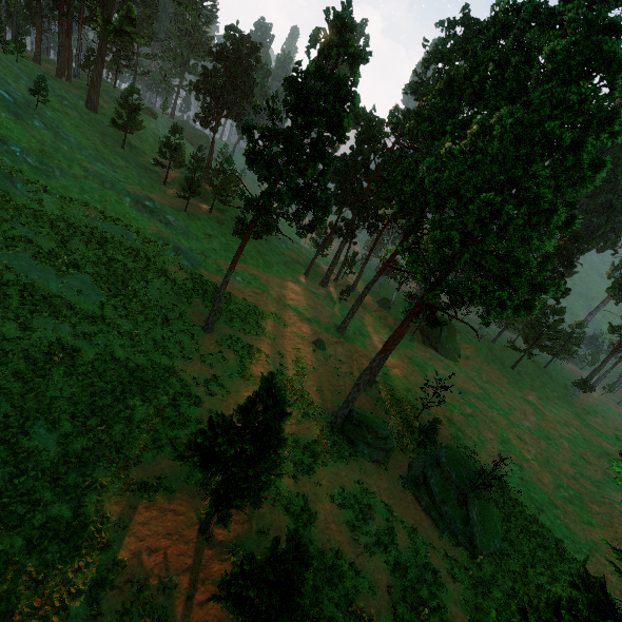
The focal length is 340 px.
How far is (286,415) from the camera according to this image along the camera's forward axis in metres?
13.8

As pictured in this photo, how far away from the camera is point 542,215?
63.0 ft

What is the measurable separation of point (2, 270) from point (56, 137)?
2546 centimetres

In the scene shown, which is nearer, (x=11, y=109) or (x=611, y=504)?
(x=11, y=109)

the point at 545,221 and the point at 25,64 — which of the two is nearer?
the point at 545,221

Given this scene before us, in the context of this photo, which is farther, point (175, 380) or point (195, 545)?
point (175, 380)

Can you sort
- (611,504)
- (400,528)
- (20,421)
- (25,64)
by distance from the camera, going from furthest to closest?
(25,64), (611,504), (400,528), (20,421)

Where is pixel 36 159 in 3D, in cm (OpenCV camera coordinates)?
(-2578, -1416, 3128)

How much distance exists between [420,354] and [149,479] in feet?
142

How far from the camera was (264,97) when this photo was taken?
256 ft

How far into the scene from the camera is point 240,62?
56.1 metres

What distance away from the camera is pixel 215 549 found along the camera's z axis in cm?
1526

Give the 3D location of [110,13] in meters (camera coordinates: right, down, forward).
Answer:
(-29.10, -43.01, 48.73)

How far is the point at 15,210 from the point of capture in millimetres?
24534

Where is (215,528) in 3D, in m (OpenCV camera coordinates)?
(-4.66, 10.59, 16.16)

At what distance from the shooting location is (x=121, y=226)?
1289 inches

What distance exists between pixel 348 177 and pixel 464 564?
4782 centimetres

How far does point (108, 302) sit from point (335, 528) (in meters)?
21.6

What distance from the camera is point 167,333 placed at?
26.3 m

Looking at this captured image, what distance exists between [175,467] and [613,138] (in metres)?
29.8

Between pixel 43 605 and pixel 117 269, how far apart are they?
22.6 m

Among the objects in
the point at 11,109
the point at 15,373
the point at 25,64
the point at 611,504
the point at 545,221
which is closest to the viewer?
the point at 15,373

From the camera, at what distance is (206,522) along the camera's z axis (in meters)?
15.5
